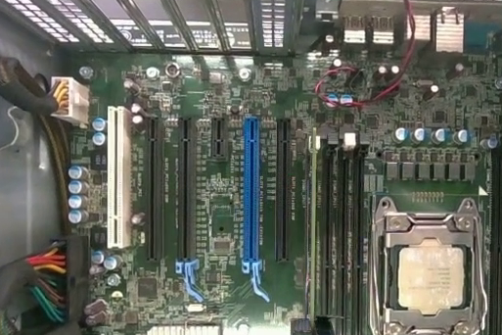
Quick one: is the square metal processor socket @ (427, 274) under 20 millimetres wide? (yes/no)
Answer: No
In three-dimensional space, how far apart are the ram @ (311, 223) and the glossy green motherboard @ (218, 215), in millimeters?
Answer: Around 60 millimetres
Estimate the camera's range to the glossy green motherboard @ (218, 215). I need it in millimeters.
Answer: Around 249 millimetres
